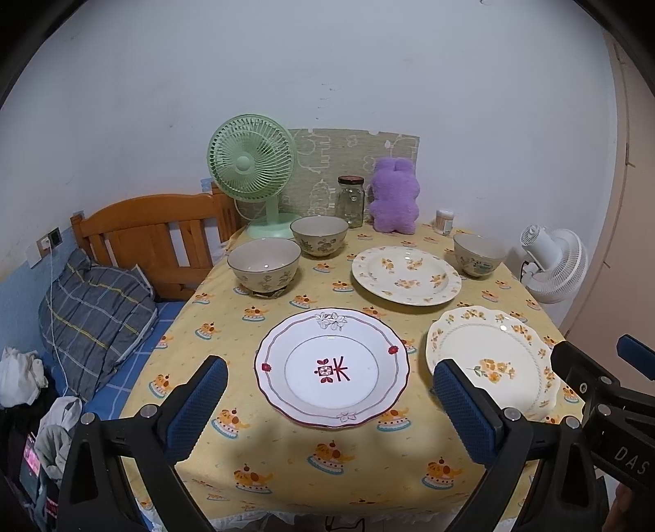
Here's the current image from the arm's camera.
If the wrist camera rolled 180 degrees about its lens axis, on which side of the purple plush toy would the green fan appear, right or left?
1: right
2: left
1
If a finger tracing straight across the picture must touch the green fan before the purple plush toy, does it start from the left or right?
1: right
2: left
2
